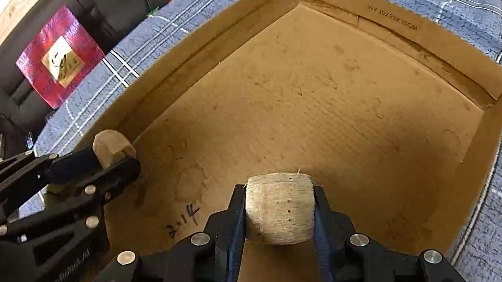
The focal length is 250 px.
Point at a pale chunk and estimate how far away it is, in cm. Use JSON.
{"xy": [280, 210], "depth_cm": 10.1}
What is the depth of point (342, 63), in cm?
17.7
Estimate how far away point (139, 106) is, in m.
0.174
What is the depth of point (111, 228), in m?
0.146
